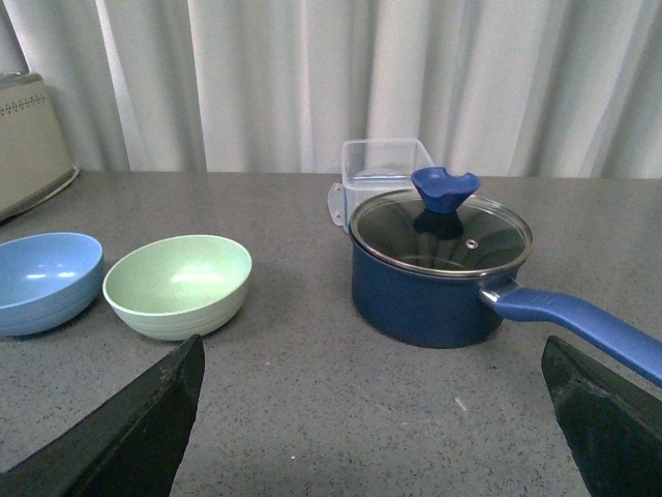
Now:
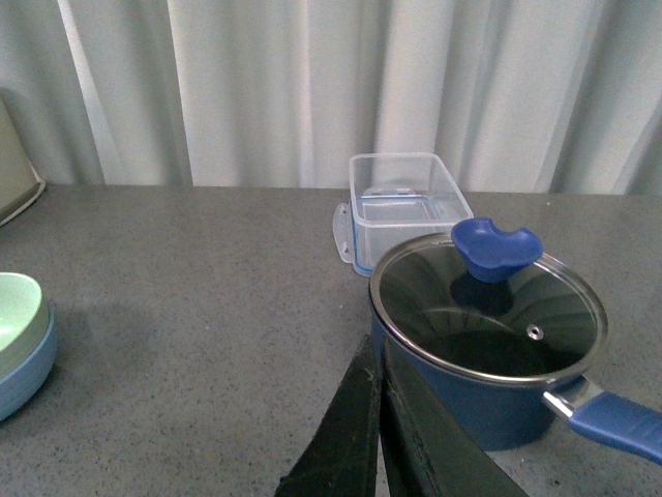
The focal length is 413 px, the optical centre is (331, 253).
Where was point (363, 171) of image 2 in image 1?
[355, 155]
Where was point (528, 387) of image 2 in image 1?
[465, 280]
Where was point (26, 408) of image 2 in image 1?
[78, 320]
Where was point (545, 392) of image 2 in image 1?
[481, 289]
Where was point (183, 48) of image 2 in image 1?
[201, 50]
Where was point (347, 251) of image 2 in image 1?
[338, 216]
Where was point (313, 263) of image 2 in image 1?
[310, 227]
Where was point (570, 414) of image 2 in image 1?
[496, 300]
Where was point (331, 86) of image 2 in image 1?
[327, 82]
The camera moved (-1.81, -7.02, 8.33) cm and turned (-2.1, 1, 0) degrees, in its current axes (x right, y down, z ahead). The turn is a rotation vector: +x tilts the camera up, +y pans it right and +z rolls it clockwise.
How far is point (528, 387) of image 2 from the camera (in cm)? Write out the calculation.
Same point in image 1: (465, 280)
Lens distortion: small
Without the rotation = (465, 280) rotated by (2.1, -1, 0) degrees = (457, 265)
Disparity in y = 265 - 387 = -122 px
Pixels from centre = 265 - 253 = 12 px
Depth = (focal length * move down - pixels from centre * move ahead) / disparity = (413 * (-7.02) - 12 * 8.33) / (-122) = (-2899.26 - 99.96) / (-122) = -2999.22 / (-122) = 24.6 cm
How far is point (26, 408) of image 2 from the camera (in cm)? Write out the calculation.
Same point in image 1: (78, 320)
Lens distortion: small
Without the rotation = (78, 320) rotated by (2.1, -1, 0) degrees = (69, 305)
Disparity in y = 305 - 408 = -103 px
Pixels from centre = 305 - 253 = 52 px
Depth = (focal length * move down - pixels from centre * move ahead) / disparity = (413 * (-7.02) - 52 * 8.33) / (-103) = (-2899.26 - 433.16) / (-103) = -3332.42 / (-103) = 32.4 cm
